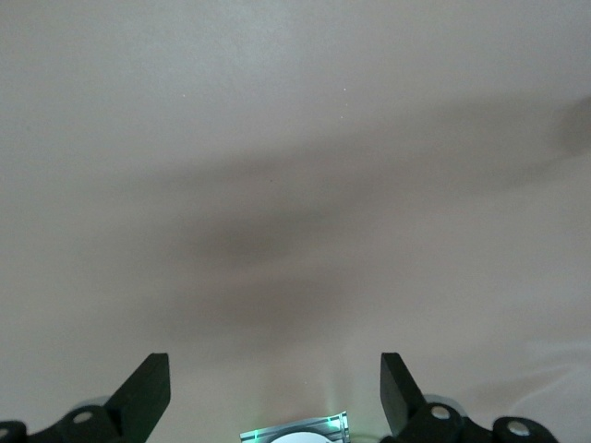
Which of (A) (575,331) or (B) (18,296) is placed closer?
(B) (18,296)

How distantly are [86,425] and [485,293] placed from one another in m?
0.622

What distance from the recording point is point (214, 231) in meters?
0.491

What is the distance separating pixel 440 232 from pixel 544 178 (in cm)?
17.1

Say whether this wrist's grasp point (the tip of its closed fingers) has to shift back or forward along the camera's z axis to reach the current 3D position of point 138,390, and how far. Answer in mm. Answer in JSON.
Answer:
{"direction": "back", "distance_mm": 41}

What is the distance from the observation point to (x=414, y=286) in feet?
1.869

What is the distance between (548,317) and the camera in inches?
25.04

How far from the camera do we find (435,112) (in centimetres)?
46.9

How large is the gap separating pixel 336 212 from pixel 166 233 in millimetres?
234

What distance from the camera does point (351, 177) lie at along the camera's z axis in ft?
1.601

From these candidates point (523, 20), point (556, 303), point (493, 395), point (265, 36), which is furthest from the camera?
point (493, 395)

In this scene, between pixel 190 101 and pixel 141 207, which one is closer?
pixel 190 101

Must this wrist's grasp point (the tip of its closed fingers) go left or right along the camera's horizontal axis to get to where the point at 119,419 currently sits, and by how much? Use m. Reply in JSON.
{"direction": "left", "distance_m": 0.046}

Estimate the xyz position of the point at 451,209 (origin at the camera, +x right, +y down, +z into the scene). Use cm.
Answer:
(22.5, -2.3, 52.7)

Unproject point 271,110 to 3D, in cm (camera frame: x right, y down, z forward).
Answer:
(-3.4, -14.2, 44.2)

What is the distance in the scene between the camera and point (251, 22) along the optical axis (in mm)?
403

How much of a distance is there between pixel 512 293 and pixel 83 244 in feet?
2.194

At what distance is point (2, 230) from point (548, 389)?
3.182 feet

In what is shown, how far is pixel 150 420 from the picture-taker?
13.3 cm

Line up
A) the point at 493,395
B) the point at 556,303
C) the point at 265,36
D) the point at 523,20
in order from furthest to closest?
1. the point at 493,395
2. the point at 556,303
3. the point at 523,20
4. the point at 265,36

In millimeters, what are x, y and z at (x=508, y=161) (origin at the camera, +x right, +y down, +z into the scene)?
(302, -91, 510)

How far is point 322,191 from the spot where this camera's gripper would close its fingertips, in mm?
346

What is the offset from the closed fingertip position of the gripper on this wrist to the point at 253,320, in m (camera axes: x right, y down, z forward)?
(-0.059, 0.085, 0.389)

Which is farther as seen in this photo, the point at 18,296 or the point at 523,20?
the point at 18,296

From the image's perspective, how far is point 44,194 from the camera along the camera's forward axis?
17.44 inches

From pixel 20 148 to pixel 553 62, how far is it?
676mm

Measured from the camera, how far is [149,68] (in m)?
0.407
